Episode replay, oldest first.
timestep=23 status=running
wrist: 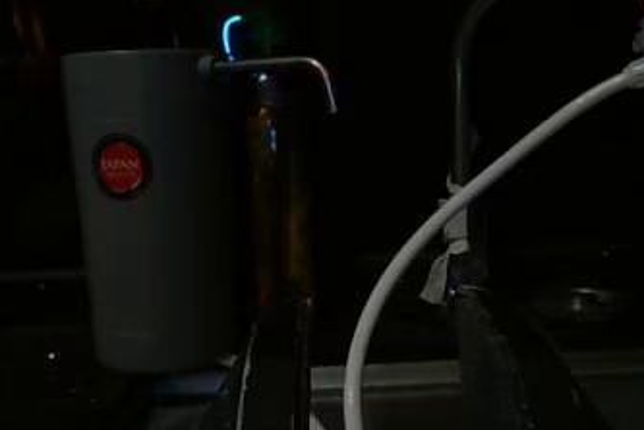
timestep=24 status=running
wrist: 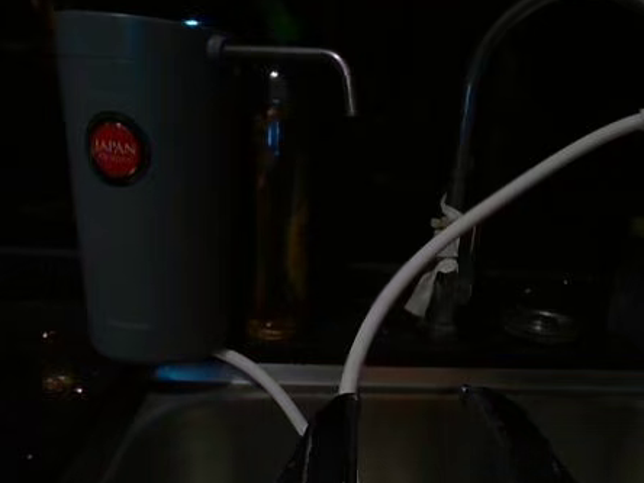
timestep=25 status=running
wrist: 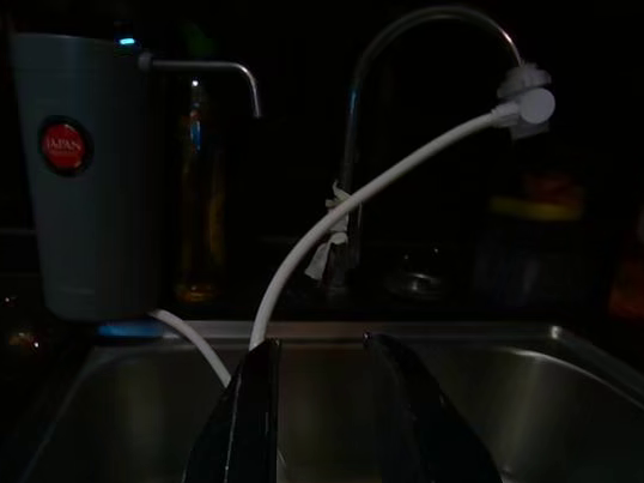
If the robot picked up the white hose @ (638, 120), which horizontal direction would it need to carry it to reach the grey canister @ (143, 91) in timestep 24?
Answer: left
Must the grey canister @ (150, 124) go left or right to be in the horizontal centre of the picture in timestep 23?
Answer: right
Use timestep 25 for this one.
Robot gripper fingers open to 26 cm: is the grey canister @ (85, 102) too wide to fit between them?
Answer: no
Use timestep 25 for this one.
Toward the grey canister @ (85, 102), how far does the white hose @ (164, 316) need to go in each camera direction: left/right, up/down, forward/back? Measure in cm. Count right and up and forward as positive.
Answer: (-3.6, 18.2, -11.0)
